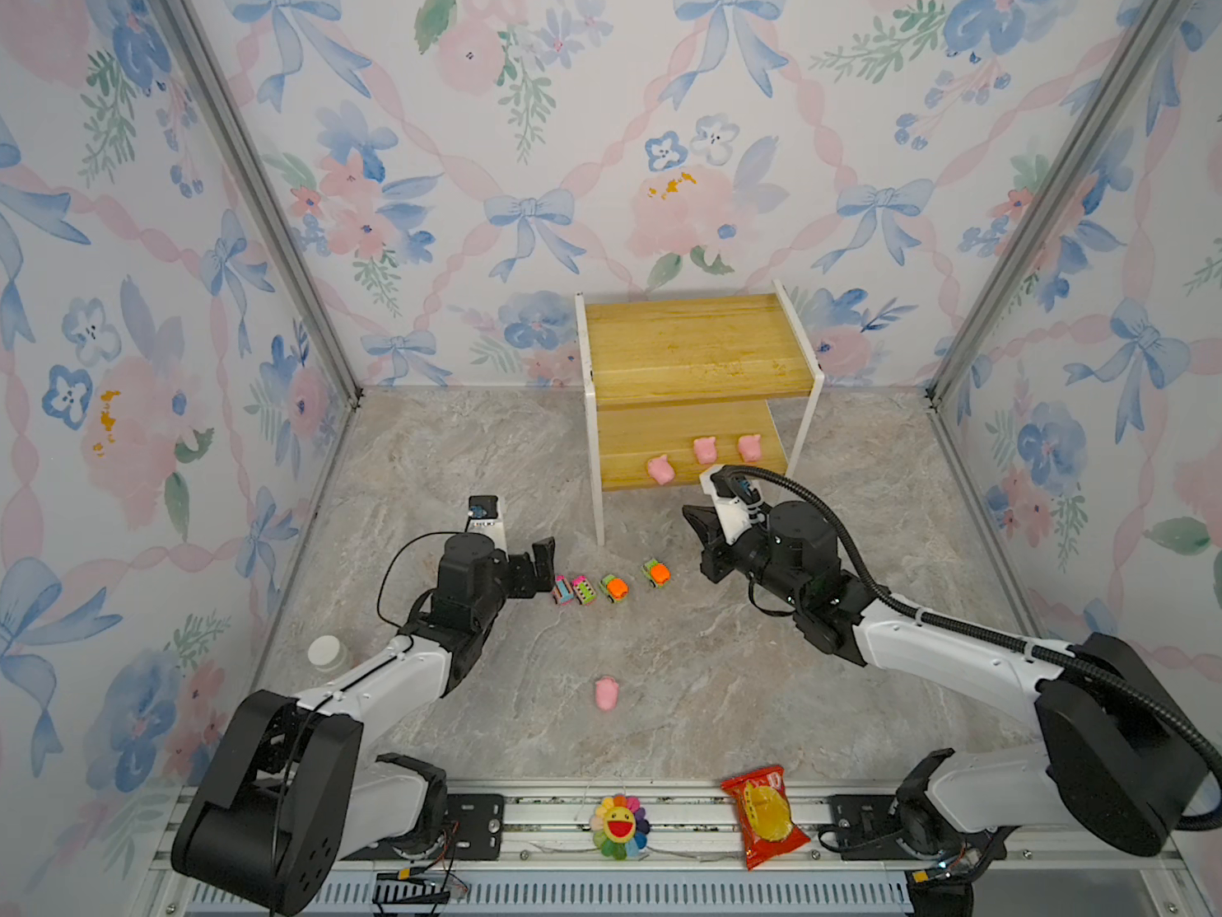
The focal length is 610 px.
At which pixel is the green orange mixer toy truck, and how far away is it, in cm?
(616, 588), 93.0 cm
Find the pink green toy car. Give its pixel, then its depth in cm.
(585, 593), 92.2 cm
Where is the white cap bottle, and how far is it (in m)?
(324, 652), 0.817 m
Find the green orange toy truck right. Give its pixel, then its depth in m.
(658, 573), 0.948 m
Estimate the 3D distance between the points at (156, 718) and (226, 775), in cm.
41.5
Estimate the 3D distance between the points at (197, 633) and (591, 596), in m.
0.527
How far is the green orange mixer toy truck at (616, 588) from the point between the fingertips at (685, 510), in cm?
18.4
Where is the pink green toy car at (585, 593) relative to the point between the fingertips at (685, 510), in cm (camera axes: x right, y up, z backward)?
-13.9, -13.3, -8.8
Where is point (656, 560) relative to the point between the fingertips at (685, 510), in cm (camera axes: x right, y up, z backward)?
-2.8, -9.2, -14.1
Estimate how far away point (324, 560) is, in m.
0.994
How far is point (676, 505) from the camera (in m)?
1.057
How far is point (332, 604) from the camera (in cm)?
94.5
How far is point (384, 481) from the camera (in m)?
1.090
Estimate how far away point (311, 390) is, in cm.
113.6
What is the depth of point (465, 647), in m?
0.666
